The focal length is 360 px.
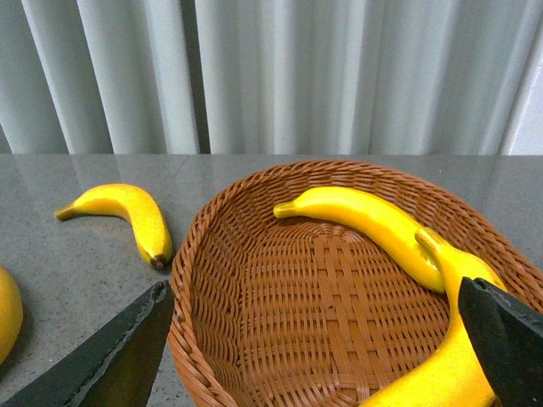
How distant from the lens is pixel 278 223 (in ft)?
1.271

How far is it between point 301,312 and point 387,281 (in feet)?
0.285

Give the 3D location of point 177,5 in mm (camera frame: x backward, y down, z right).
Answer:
(-517, -288, -137)

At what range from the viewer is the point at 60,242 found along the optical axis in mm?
391

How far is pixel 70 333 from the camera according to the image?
27.9 centimetres

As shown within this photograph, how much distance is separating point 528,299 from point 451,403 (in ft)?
0.348

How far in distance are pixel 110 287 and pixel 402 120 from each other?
1.739 feet

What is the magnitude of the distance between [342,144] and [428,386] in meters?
0.499

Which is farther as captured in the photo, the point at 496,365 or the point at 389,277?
the point at 389,277

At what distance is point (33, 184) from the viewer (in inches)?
20.44

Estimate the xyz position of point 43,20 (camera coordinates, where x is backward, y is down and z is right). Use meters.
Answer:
(-0.534, -0.273, -0.340)

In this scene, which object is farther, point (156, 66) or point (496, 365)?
point (156, 66)

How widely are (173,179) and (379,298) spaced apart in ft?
1.162

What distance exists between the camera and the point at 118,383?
0.236 ft

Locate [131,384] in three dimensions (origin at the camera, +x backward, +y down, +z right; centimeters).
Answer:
(-7.7, 4.0, -3.1)

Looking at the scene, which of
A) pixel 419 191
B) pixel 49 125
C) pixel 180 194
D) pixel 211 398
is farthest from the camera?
pixel 49 125

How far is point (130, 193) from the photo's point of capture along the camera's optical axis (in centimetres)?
41.1

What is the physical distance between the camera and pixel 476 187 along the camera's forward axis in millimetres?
499

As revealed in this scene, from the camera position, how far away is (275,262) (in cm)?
33.4

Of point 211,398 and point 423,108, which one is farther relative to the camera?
point 423,108

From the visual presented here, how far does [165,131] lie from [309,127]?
0.259m

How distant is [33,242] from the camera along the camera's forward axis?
392 millimetres

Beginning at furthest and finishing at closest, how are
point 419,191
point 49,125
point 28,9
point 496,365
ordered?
point 49,125 → point 28,9 → point 419,191 → point 496,365
